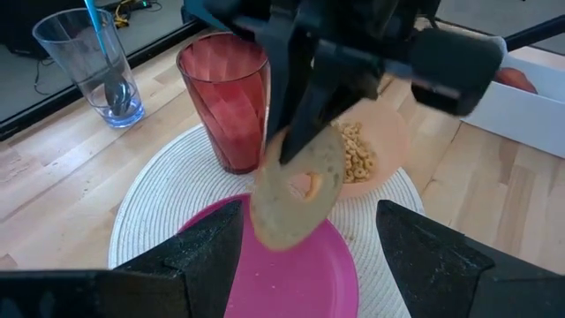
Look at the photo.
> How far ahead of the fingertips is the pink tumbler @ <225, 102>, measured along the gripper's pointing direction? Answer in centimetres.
18.0 centimetres
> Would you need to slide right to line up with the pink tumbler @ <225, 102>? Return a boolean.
False
